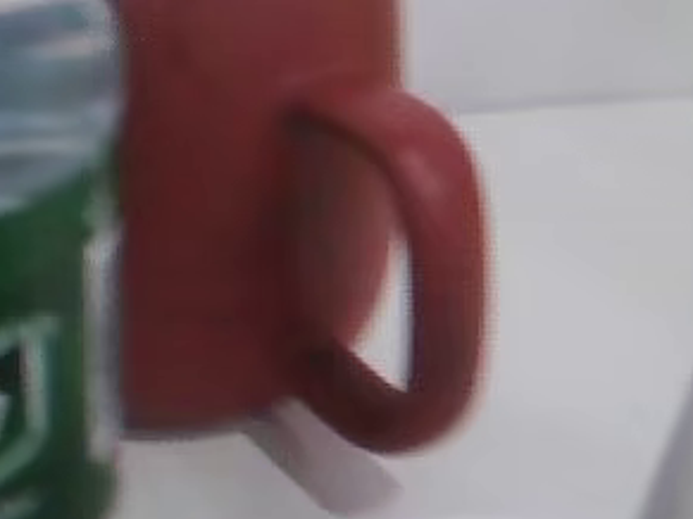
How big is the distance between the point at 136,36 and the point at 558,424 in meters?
0.109

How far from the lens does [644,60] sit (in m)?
0.375

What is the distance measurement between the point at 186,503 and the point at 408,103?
0.074 metres

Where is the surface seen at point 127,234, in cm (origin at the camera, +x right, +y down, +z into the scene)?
(-3.4, -0.4, 18.0)

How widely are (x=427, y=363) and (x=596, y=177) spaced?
163 millimetres

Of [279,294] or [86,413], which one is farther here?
[279,294]

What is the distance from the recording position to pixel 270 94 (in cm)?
17.7

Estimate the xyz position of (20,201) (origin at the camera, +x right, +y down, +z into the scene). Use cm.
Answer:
(-3.3, -0.6, 11.5)

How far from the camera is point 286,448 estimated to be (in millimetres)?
207

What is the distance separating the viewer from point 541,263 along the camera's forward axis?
0.913 ft

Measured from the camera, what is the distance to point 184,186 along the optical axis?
0.585 feet

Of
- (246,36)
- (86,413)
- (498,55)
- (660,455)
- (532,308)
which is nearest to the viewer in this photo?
(86,413)

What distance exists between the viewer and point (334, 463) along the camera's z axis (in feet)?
0.674

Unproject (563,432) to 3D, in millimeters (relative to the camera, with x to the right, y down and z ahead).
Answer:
(40, 32, 221)

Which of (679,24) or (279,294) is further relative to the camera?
(679,24)

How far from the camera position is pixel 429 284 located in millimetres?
168

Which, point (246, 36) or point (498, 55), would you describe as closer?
point (246, 36)

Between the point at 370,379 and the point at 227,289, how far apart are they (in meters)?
0.027

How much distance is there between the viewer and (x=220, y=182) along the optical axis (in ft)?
0.590

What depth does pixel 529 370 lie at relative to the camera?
0.780 feet

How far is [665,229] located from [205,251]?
15.4cm

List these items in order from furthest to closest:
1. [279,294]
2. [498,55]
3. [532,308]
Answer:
[498,55] > [532,308] > [279,294]
